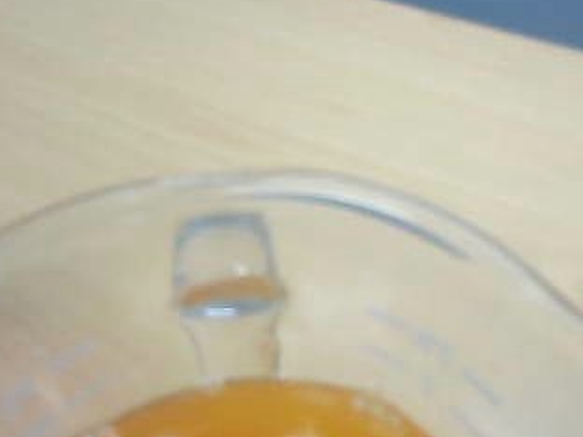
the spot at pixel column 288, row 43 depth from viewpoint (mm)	559
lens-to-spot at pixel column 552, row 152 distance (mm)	454
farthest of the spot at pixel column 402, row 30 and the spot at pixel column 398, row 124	spot at pixel column 402, row 30
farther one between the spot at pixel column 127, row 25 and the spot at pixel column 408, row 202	spot at pixel column 127, row 25
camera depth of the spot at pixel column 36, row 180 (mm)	470
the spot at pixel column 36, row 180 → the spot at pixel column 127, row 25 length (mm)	168
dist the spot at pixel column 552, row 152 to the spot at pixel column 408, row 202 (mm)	90
